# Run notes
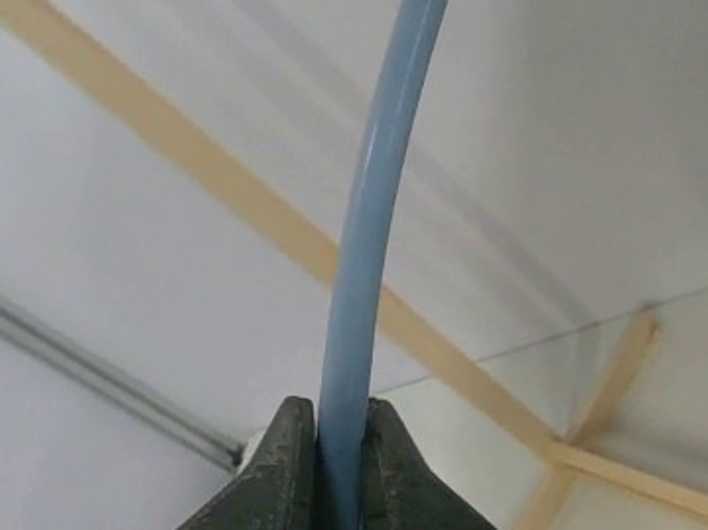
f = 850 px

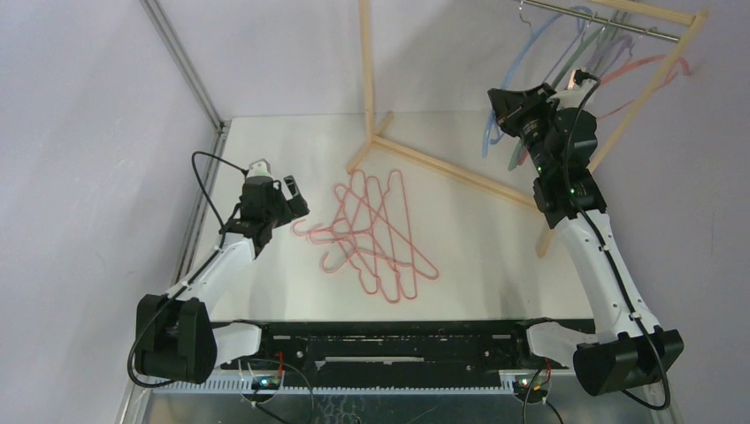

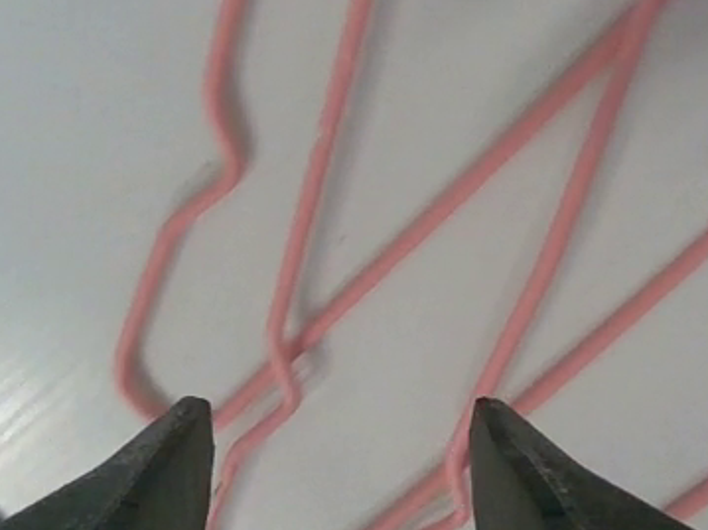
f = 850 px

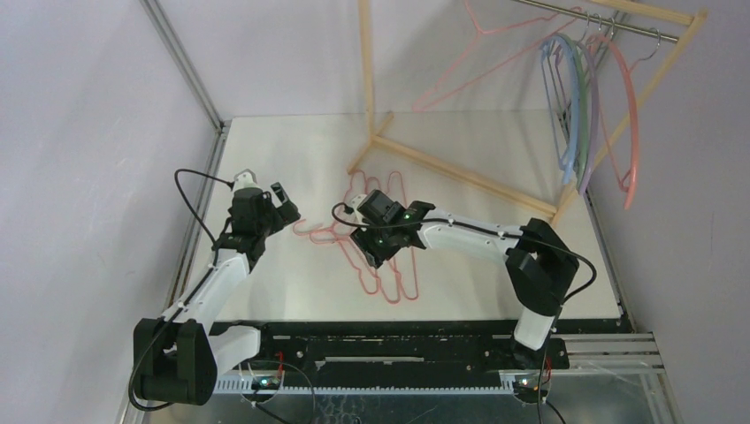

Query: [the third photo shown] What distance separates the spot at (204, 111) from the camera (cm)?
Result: approx. 20 cm
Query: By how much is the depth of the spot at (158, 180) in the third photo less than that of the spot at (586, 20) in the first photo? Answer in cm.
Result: 31 cm
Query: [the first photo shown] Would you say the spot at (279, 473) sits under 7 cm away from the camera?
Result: no
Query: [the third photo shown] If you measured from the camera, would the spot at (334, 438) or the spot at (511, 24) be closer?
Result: the spot at (511, 24)
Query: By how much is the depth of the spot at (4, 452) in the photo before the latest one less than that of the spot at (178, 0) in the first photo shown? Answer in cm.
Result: 34 cm
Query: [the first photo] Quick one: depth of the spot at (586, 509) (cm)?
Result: approx. 63 cm
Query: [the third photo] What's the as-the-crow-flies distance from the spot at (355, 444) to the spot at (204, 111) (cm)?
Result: approx. 9 cm
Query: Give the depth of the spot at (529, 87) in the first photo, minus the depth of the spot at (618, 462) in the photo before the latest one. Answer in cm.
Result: 35 cm
